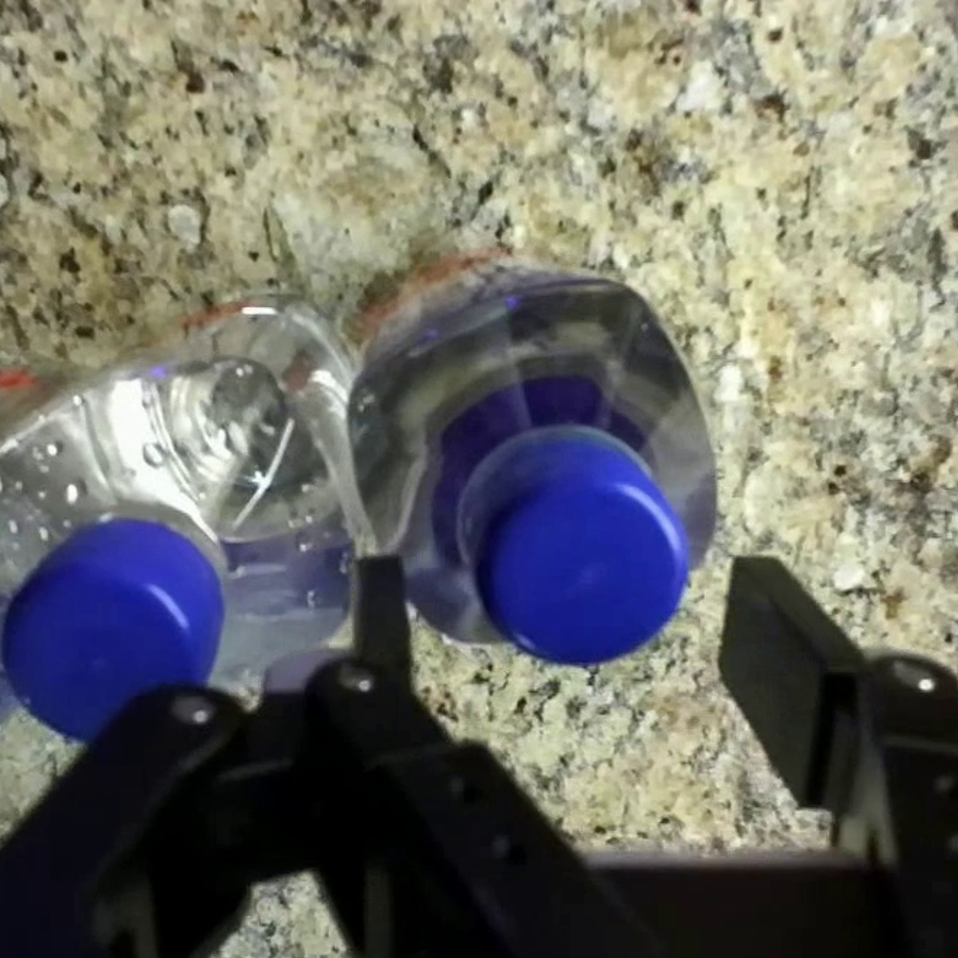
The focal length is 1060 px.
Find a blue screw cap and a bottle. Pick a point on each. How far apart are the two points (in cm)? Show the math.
Blue screw cap: pixel (121, 606), depth ≈ 14.8 cm
Bottle: pixel (494, 497), depth ≈ 14.9 cm
Offset in the image plane ≈ 5.4 cm
Depth offset = 14.9 - 14.8 = 0.1 cm
Total distance = √(offset in the image plane² + depth offset²) = √(5.4² + 0.1²) = 5.4 cm
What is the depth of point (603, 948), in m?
0.07
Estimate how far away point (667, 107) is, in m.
0.29
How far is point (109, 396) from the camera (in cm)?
18.3
